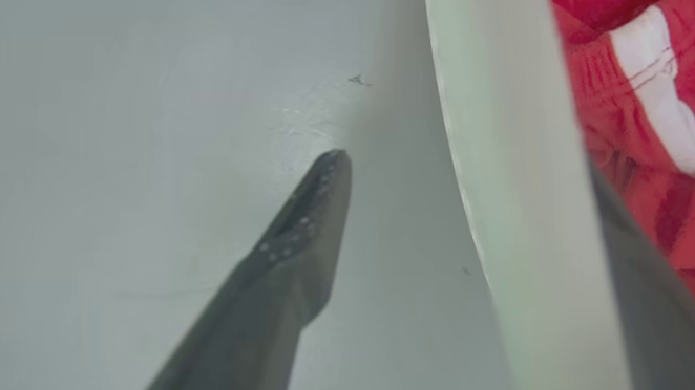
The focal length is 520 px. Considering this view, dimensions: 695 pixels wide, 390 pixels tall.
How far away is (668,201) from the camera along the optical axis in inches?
5.84

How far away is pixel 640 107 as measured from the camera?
0.453 ft

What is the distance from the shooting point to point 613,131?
146 millimetres

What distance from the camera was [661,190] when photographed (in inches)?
5.83

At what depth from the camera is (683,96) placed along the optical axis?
13.6 centimetres

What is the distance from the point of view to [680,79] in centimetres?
13.4

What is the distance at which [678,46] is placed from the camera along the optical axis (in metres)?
0.132

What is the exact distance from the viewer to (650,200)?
0.149 metres

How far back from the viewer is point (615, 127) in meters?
0.145
